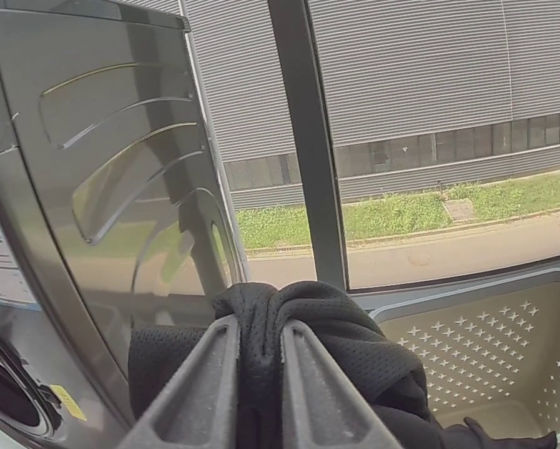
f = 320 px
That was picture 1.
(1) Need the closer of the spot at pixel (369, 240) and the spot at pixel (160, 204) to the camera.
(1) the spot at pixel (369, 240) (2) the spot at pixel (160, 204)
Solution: 2
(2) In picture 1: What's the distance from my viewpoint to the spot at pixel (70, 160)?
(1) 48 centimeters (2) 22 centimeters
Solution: 2
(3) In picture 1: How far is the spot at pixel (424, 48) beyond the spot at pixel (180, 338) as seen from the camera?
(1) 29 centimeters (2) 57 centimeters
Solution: 2
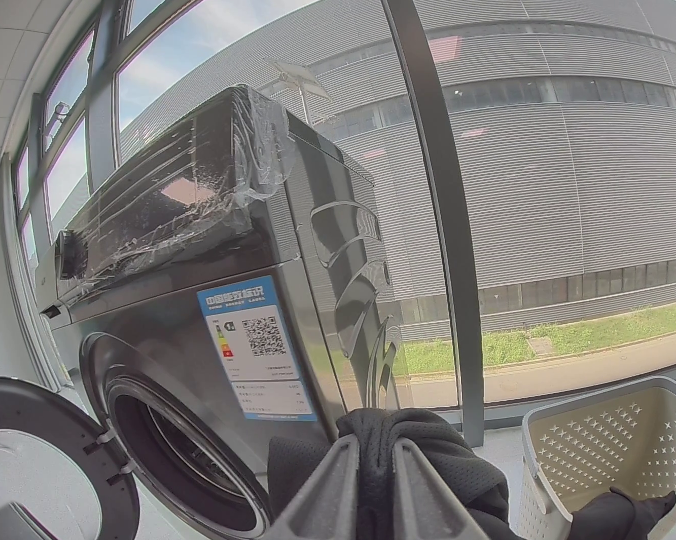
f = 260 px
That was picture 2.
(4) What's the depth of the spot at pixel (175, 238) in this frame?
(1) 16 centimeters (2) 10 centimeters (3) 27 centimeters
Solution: 1
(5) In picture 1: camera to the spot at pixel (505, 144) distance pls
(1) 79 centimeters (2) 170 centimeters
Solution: 1
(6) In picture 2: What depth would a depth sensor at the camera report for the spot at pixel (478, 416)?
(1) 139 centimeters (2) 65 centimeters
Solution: 2
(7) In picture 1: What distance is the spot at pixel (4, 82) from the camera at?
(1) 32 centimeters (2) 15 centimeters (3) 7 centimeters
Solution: 2
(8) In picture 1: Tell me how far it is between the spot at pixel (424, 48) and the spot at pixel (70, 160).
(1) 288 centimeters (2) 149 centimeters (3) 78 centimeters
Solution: 3
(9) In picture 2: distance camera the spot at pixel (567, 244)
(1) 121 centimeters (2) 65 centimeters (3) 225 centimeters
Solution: 2
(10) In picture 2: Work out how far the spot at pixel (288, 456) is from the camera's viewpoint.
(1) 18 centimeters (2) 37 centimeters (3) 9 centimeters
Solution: 3
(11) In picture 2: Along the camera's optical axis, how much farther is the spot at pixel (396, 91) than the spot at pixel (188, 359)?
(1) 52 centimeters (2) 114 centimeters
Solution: 1
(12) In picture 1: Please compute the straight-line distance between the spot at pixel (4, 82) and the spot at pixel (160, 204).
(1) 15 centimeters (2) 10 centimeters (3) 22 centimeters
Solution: 3
